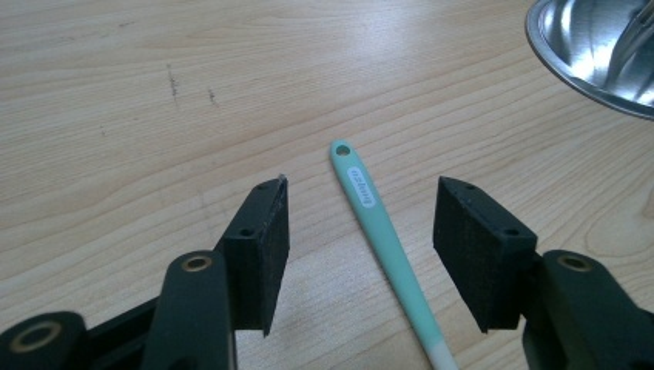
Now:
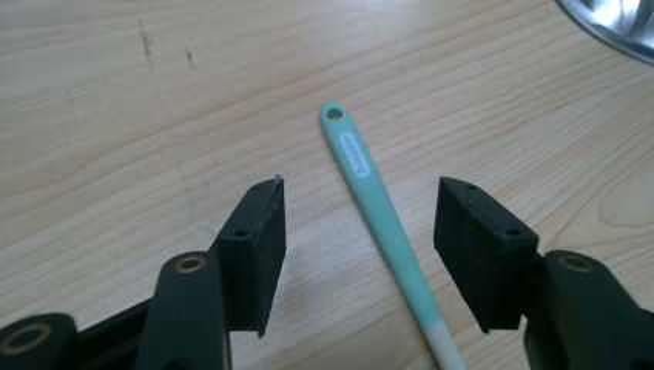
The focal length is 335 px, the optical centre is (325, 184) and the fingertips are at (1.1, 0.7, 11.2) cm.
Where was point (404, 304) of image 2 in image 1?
[408, 326]
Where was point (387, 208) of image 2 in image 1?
[391, 236]
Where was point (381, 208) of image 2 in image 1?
[386, 235]
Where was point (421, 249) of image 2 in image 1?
[423, 274]
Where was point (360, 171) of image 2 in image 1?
[366, 202]
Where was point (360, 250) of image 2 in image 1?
[366, 274]
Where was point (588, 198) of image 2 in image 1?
[574, 230]
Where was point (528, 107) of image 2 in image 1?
[516, 147]
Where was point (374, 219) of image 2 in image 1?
[379, 245]
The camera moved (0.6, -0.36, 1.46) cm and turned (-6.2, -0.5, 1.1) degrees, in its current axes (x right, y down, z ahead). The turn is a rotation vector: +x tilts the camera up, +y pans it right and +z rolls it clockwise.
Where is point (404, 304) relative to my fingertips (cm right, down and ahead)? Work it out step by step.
In image 1: (408, 326)
Lens distortion: small
Corrected for the turn = (408, 326) rotated by (6.2, 0.5, -1.1) degrees = (410, 284)
Disparity in y = 284 - 304 = -20 px
Pixels from centre = 284 - 184 = 100 px
Depth = (focal length * move down - pixels from centre * move ahead) / disparity = (335 * (-0.36) - 100 * 1.46) / (-20) = (-120.6 - 146) / (-20) = -266.6 / (-20) = 13.3 cm
Right of the camera = (x - centre x) * depth / focal length = (404 - 325) * 13.3 / 335 = 3.1 cm
Down from the camera = (y - centre y) * depth / focal length = (304 - 184) * 13.3 / 335 = 4.8 cm
From the fingertips = (right, down, depth) - fingertips = (3.1, 4.8, 13.3) - (1.1, 0.7, 11.2) = (2.0, 4.1, 2.1) cm
Between the fingers? no
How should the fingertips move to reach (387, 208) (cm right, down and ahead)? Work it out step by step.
In image 1: (391, 236)
Lens distortion: small
Corrected for the turn = (391, 236) rotated by (6.2, 0.5, -1.1) degrees = (394, 198)
Disparity in y = 198 - 208 = -10 px
Pixels from centre = 198 - 184 = 14 px
Depth = (focal length * move down - pixels from centre * move ahead) / disparity = (335 * (-0.36) - 14 * 1.46) / (-10) = (-120.6 - 20.44) / (-10) = -141.04 / (-10) = 14.1 cm
Right of the camera = (x - centre x) * depth / focal length = (387 - 325) * 14.1 / 335 = 2.6 cm
Down from the camera = (y - centre y) * depth / focal length = (208 - 184) * 14.1 / 335 = 1.0 cm
From the fingertips = (right, down, depth) - fingertips = (2.6, 1.0, 14.1) - (1.1, 0.7, 11.2) = (1.5, 0.3, 2.9) cm
Between the fingers? no
